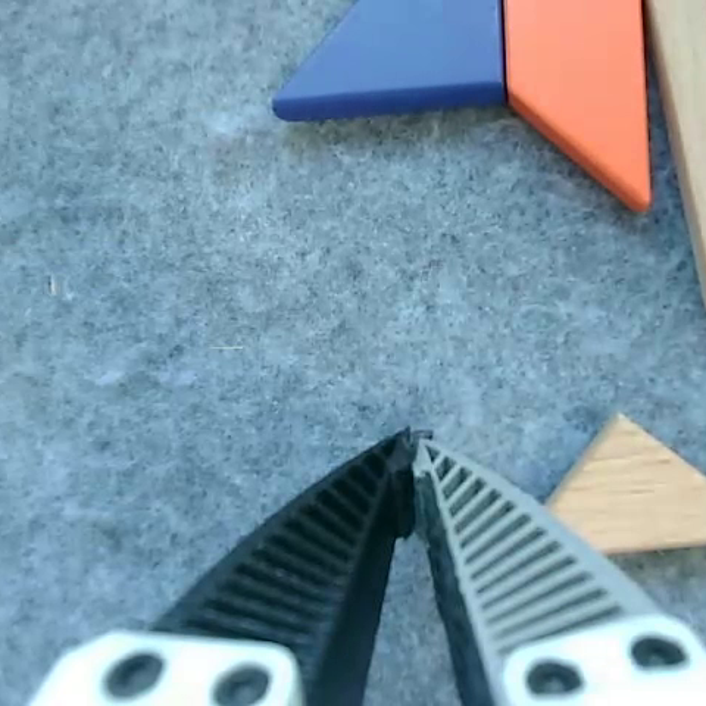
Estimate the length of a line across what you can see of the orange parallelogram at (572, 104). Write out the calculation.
True span ~ 2.3 cm
Opposite edges: (513, 108), (644, 101)
Span in pixels = sqrt((644 - 513)**2 + (108 - 101)**2) = 131 px
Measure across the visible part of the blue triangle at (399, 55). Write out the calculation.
True span ~ 3.8 cm
Opposite edges: (304, 62), (502, 48)
Span in pixels = sqrt((502 - 304)**2 + (62 - 48)**2) = 198 px
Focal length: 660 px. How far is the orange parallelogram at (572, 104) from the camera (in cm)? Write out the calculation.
Distance = focal length * true span / span in pixels = 660 * 2.3 / 131 = 11.6 cm
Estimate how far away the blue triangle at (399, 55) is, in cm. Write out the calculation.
Distance = focal length * true span / span in pixels = 660 * 3.8 / 198 = 12.7 cm
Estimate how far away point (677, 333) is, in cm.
12.3
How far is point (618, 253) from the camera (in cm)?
12.5
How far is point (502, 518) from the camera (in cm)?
9.9
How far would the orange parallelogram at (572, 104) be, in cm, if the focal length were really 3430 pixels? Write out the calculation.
Distance = focal length * true span / span in pixels = 3430 * 2.3 / 131 = 60.2 cm
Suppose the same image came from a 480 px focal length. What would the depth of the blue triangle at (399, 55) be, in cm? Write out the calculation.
Distance = focal length * true span / span in pixels = 480 * 3.8 / 198 = 9.2 cm
